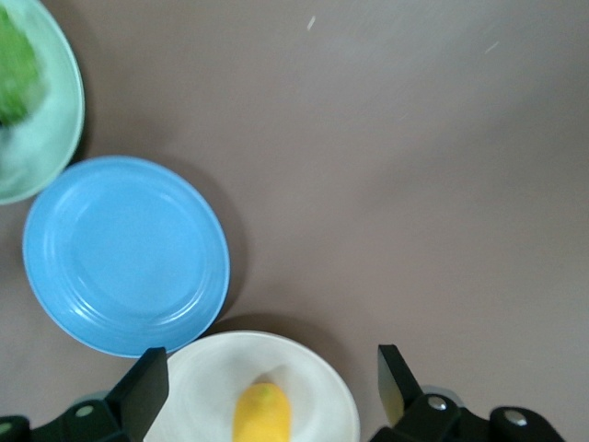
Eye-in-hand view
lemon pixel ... <262, 414>
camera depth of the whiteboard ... Whiteboard not visible.
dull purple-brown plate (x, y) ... No dull purple-brown plate in view.
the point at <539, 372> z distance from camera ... 37.0 cm.
